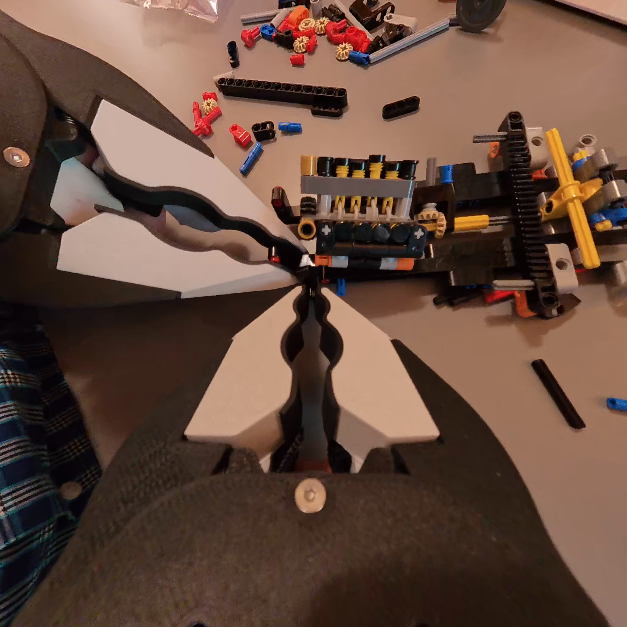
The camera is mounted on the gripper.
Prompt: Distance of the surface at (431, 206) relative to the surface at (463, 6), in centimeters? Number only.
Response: 15.0

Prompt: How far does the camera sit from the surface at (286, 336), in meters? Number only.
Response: 0.096

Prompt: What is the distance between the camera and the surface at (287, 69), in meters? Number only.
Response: 0.201

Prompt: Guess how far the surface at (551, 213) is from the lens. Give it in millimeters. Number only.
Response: 122

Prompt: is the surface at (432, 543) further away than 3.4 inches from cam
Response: no

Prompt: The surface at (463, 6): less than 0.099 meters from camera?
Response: no

